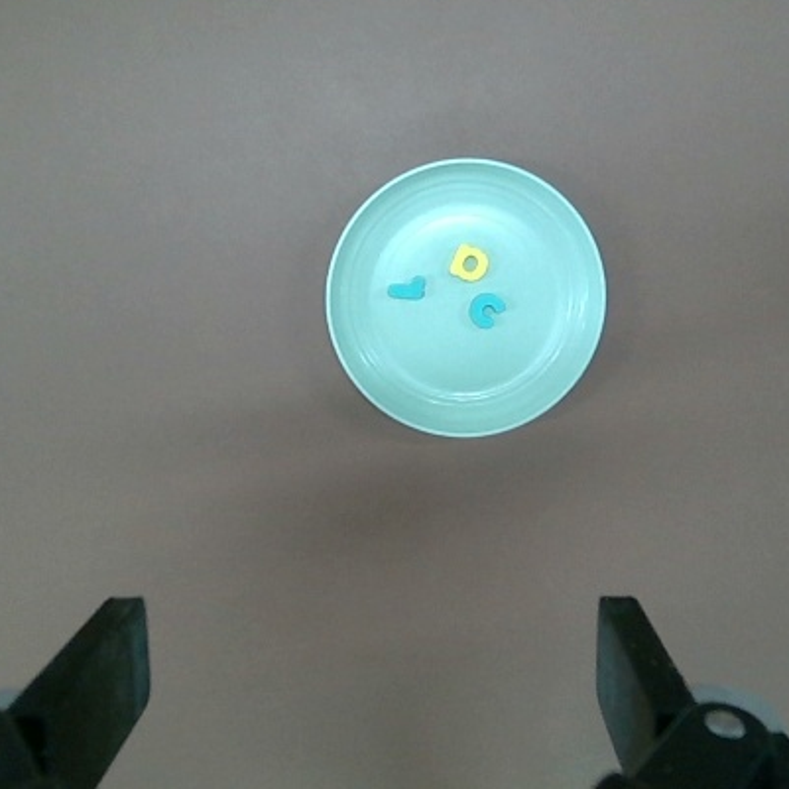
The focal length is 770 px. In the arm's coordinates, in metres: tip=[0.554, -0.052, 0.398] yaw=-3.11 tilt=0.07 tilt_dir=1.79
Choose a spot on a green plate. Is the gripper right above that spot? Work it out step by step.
Green plate: pixel (459, 366)
Going straight down, the gripper lands at: (401, 324)
Offset right in the image: about 0.041 m
Offset up in the image: about -0.032 m
Image right, in the arm's axes = (cos(yaw), sin(yaw)) = (cos(-3.11), sin(-3.11)) = (-1.000, -0.032)
Image up, in the arm's axes = (-sin(yaw), cos(yaw)) = (0.032, -1.000)
Move = offset right * image right + offset up * image up = 0.041 * (-1.000, -0.032) + (-0.032) * (0.032, -1.000) = (-0.042, 0.031) m
Target = tip + move = (0.554, -0.052) + (-0.042, 0.031) = (0.512, -0.021) m
Distance to move = sqrt((-0.042)^2 + 0.031^2) = 0.052 m
Lined up (within 0.02 m)? 0.052 >= 0.02, so no
